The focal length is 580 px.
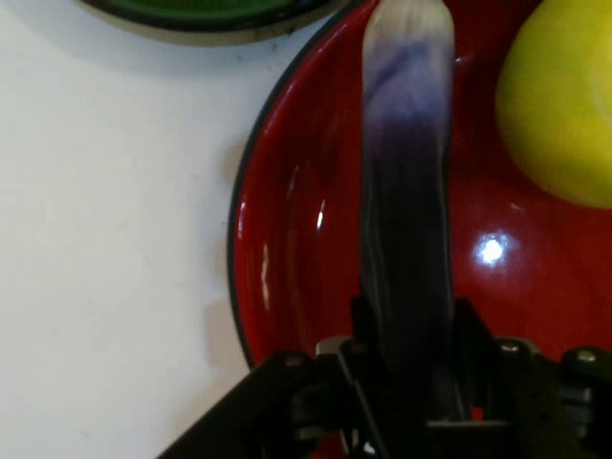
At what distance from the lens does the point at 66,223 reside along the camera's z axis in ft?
0.886

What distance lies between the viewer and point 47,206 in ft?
0.888

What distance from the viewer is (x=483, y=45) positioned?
0.243 meters

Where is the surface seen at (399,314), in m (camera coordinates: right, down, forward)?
(0.025, 0.023, 0.158)

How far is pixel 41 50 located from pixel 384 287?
0.206m

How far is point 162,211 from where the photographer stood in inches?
10.49

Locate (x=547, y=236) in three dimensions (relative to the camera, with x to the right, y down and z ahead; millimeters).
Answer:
(103, 3, 250)

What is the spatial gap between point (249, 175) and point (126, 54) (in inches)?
3.62

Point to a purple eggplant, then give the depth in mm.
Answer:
(406, 191), 155 mm

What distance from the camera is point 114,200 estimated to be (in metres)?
0.268

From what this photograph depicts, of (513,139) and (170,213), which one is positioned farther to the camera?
(170,213)

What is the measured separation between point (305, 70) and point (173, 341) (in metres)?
0.137

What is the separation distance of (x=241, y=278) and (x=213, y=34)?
0.109 meters

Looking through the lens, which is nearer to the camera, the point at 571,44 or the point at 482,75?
the point at 571,44

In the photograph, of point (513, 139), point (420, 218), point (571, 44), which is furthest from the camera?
point (513, 139)

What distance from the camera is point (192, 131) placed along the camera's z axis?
26.4cm

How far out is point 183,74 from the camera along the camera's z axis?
26.3cm

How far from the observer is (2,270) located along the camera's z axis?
27.3 cm
